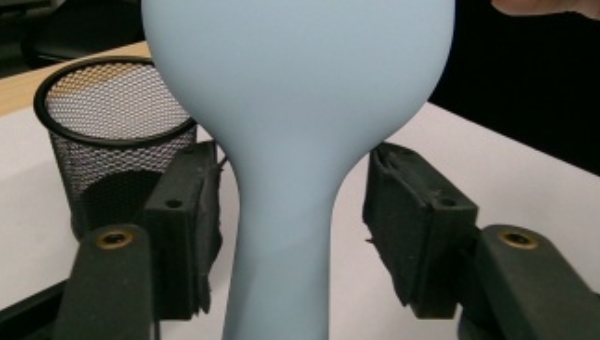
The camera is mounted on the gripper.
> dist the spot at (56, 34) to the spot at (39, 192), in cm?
approx. 82 centimetres
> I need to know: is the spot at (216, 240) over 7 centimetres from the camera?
yes
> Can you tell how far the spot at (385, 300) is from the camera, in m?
approx. 0.27 metres
